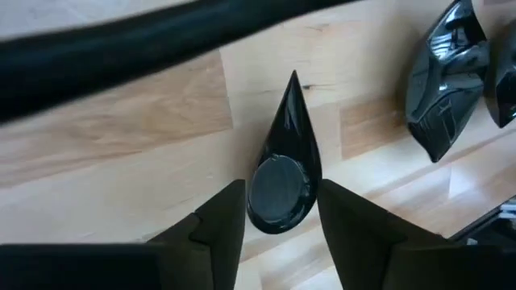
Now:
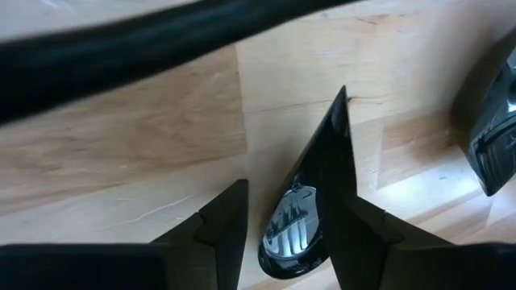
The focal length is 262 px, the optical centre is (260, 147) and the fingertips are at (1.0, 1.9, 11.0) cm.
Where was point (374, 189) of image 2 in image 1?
[340, 160]
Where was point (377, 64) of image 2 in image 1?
[327, 60]
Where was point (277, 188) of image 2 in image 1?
[258, 155]
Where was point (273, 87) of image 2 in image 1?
[248, 78]
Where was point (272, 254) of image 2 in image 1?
[259, 210]
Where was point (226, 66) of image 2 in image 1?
[214, 62]
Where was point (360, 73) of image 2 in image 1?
[315, 67]
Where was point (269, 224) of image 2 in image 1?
[253, 180]
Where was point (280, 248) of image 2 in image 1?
[266, 206]
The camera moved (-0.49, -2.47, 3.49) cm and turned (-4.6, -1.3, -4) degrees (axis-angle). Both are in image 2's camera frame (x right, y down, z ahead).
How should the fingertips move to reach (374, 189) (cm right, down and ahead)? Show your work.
Same point in image 1: (340, 160)
Lens distortion: small
Corrected for the turn = (340, 160) rotated by (4.6, 1.3, 4) degrees = (346, 145)
Parallax in y = 145 - 189 = -44 px
Pixels from centre = 145 - 147 = -2 px
Depth = (focal length * move down - pixels from centre * move ahead) / parallax = (262 * (-2.47) - (-2) * 3.49) / (-44) = (-647.14 - (-6.98)) / (-44) = -640.16 / (-44) = 14.5 cm
Right of the camera = (x - centre x) * depth / focal length = (374 - 260) * 14.5 / 262 = 6.3 cm
Down from the camera = (y - centre y) * depth / focal length = (189 - 147) * 14.5 / 262 = 2.3 cm
Offset = (right, down, depth) - fingertips = (6.3, 2.3, 14.5) - (1.0, 1.9, 11.0) = (5.3, 0.4, 3.5) cm
Between the fingers? no
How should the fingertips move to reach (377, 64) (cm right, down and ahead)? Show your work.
Same point in image 1: (327, 60)
Lens distortion: small
Corrected for the turn = (327, 60) rotated by (4.6, 1.3, 4) degrees = (342, 41)
Parallax in x = 342 - 377 = -35 px
Pixels from centre = 342 - 260 = 82 px
Depth = (focal length * move right - pixels from centre * move ahead) / parallax = (262 * (-0.49) - 82 * 3.49) / (-35) = (-128.38 - 286.18) / (-35) = -414.56 / (-35) = 11.8 cm
Right of the camera = (x - centre x) * depth / focal length = (377 - 260) * 11.8 / 262 = 5.3 cm
Down from the camera = (y - centre y) * depth / focal length = (64 - 147) * 11.8 / 262 = -3.7 cm
Offset = (right, down, depth) - fingertips = (5.3, -3.7, 11.8) - (1.0, 1.9, 11.0) = (4.3, -5.6, 0.8) cm
Between the fingers? no
